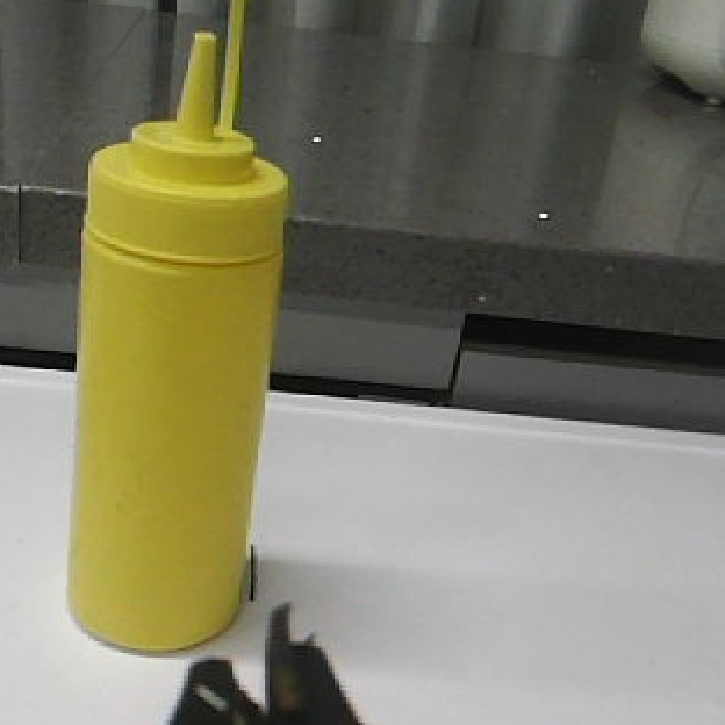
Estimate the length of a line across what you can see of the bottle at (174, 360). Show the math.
Real size ≈ 19.7 cm
Edges: (154, 648), (198, 34)
Apparent size = √((198 - 154)² + (648 - 34)²) = 616 px
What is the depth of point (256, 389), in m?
0.358
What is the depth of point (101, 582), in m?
0.384
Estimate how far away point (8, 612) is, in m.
0.406
